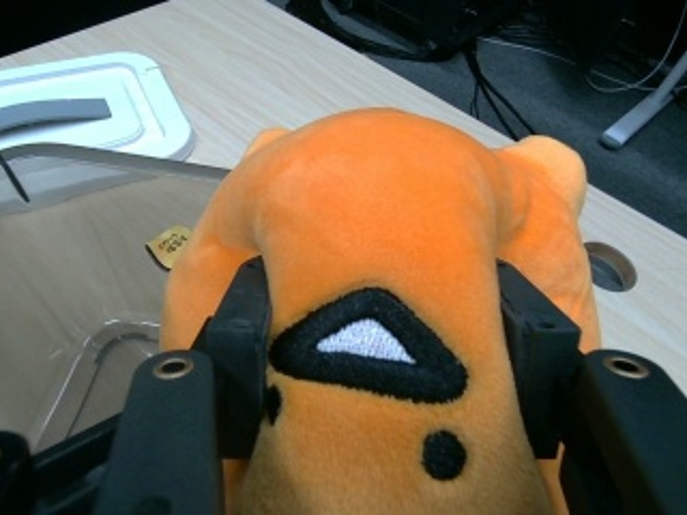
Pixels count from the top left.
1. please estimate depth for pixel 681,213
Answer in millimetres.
1411 millimetres
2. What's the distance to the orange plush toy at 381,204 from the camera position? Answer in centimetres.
7.8 centimetres
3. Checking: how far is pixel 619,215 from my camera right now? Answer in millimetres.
419 millimetres
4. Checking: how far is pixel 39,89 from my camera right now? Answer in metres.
0.418 metres
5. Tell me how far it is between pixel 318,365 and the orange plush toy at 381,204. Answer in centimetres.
2.8 centimetres
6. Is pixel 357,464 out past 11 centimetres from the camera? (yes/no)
no
